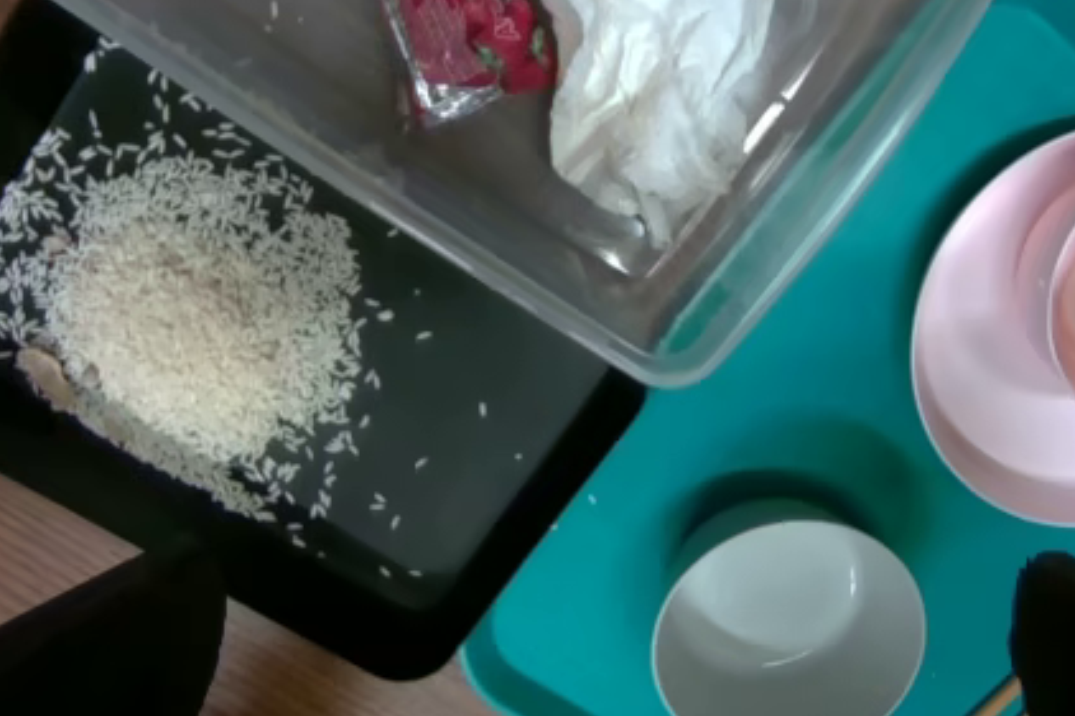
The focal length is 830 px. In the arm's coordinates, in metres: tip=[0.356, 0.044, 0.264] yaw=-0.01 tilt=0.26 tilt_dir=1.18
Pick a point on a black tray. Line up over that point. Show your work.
Black tray: pixel (396, 628)
Spot straight below the gripper: (559, 237)
Offset right in the image: about -0.076 m
Offset up in the image: about -0.183 m
Image right, in the arm's axes = (cos(yaw), sin(yaw)) = (cos(-0.01), sin(-0.01)) = (1.000, -0.010)
Image up, in the arm's axes = (-sin(yaw), cos(yaw)) = (0.010, 1.000)
Move = offset right * image right + offset up * image up = -0.076 * (1.000, -0.010) + (-0.183) * (0.010, 1.000) = (-0.078, -0.182) m
Goal = tip + move = (0.356, 0.044) + (-0.078, -0.182) = (0.278, -0.138) m
Length of the move = sqrt((-0.078)^2 + (-0.182)^2) = 0.198 m
Lined up to begin with (within 0.02 m)? 0.198 >= 0.02, so no
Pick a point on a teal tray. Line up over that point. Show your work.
Teal tray: pixel (798, 416)
Spot straight below the gripper: (559, 237)
Offset right in the image: about 0.111 m
Offset up in the image: about -0.084 m
Image right, in the arm's axes = (cos(yaw), sin(yaw)) = (cos(-0.01), sin(-0.01)) = (1.000, -0.010)
Image up, in the arm's axes = (-sin(yaw), cos(yaw)) = (0.010, 1.000)
Move = offset right * image right + offset up * image up = 0.111 * (1.000, -0.010) + (-0.084) * (0.010, 1.000) = (0.110, -0.085) m
Goal = tip + move = (0.356, 0.044) + (0.110, -0.085) = (0.466, -0.041) m
Length of the move = sqrt(0.110^2 + (-0.085)^2) = 0.139 m
Lined up to begin with (within 0.02 m)? 0.139 >= 0.02, so no
